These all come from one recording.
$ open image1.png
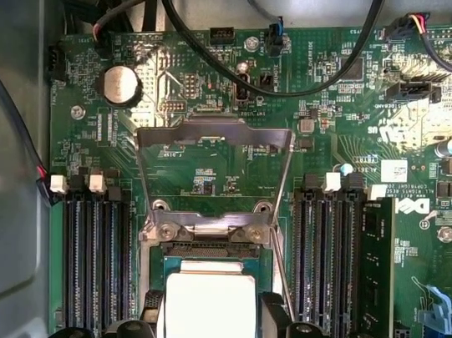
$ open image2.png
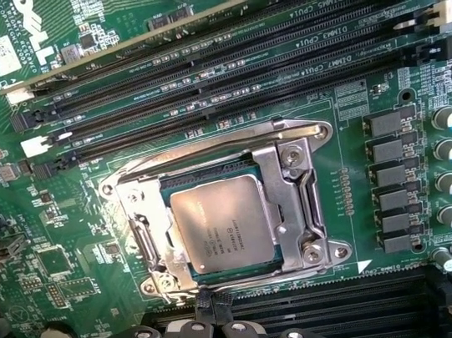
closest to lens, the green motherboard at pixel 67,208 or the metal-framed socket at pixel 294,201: The metal-framed socket
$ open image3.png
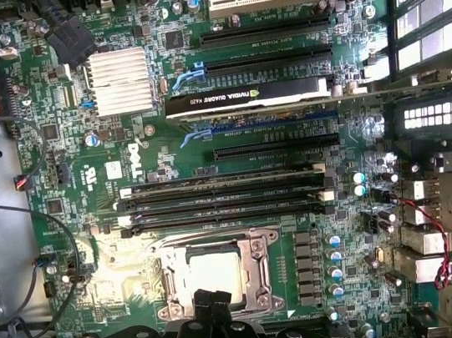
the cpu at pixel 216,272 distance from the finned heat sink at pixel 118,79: 163 mm
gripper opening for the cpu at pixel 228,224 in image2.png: 39 mm
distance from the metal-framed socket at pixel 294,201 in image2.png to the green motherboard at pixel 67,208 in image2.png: 106 mm
